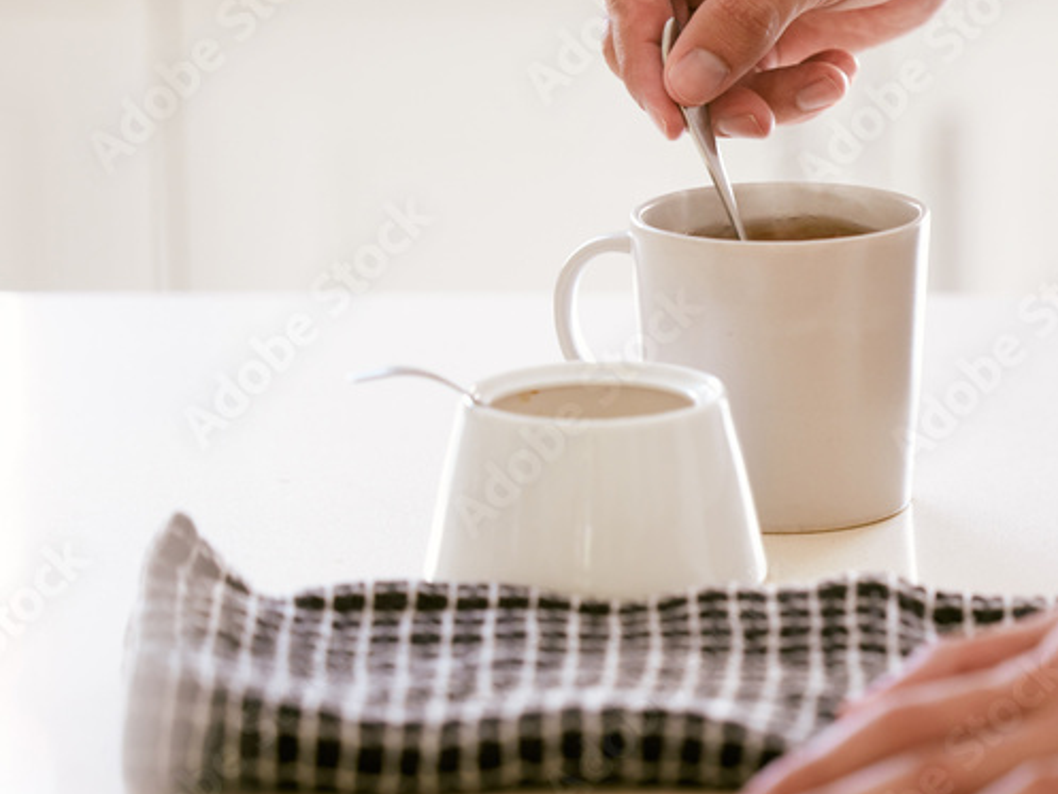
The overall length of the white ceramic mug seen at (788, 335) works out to 4 in.
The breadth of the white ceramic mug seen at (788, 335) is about 3 in.
